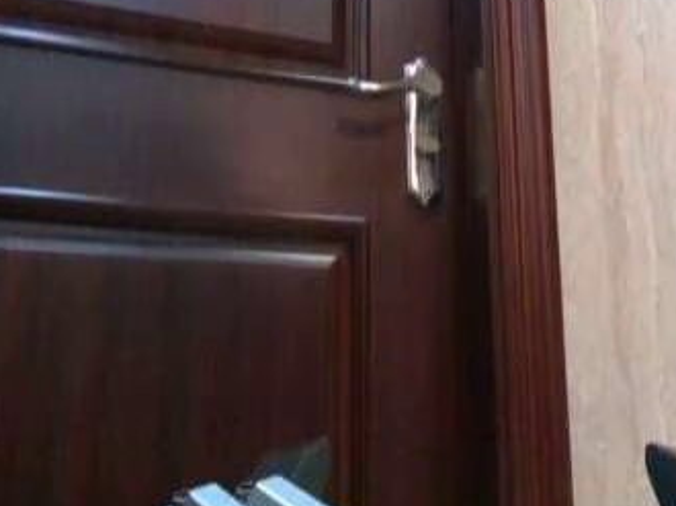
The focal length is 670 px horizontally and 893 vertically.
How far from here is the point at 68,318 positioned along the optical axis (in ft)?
2.303

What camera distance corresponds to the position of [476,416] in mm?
708

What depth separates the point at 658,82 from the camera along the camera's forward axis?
2.524ft

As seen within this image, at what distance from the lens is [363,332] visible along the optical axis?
2.451 feet

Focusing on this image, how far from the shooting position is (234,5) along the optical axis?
795 millimetres

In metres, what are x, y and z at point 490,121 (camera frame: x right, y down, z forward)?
(0.172, -0.110, 0.727)

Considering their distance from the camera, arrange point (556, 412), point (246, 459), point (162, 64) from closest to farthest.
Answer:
point (556, 412), point (246, 459), point (162, 64)

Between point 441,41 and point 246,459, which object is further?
point 441,41

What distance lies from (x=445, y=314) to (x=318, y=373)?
15.3cm

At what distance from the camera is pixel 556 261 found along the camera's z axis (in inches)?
26.86

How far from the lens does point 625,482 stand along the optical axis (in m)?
0.662

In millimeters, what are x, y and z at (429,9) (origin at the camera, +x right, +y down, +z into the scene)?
(119, -233, 840)

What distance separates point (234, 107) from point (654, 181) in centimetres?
48.8

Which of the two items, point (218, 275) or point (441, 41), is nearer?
point (218, 275)

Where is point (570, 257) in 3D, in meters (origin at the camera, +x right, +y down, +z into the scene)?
(0.257, 0.003, 0.704)

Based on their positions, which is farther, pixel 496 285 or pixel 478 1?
pixel 478 1

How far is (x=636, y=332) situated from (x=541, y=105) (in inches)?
8.55

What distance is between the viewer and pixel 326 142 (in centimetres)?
78.2

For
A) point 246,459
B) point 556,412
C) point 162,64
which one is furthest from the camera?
point 162,64

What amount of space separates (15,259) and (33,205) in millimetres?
42

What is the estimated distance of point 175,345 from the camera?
0.715 metres

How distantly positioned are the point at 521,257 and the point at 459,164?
0.136 m

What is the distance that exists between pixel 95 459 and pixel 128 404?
0.046 m
